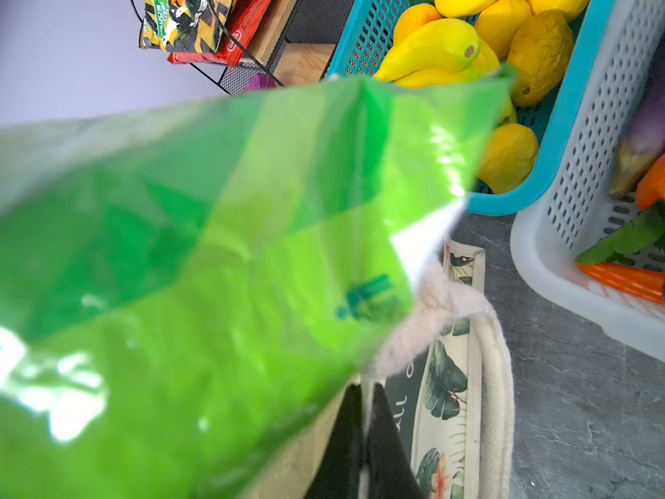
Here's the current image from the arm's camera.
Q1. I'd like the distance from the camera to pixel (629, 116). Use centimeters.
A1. Maybe 21 cm.

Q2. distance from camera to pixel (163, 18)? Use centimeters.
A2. Estimated at 41 cm.

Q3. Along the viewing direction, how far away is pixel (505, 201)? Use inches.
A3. It's about 7 in away.

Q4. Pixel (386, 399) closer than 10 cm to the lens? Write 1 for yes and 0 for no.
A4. 1

